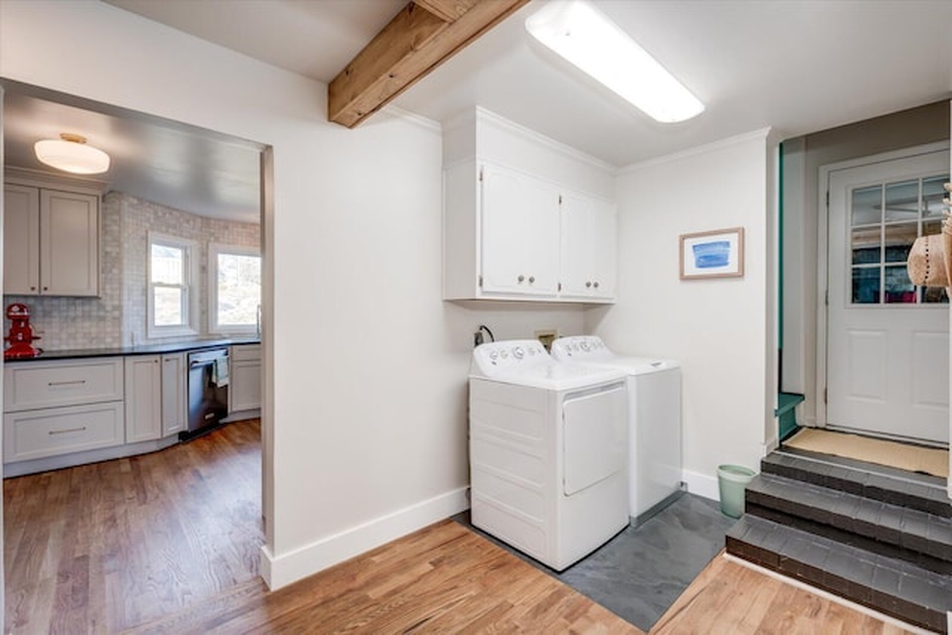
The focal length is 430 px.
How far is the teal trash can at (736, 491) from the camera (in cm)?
264.1
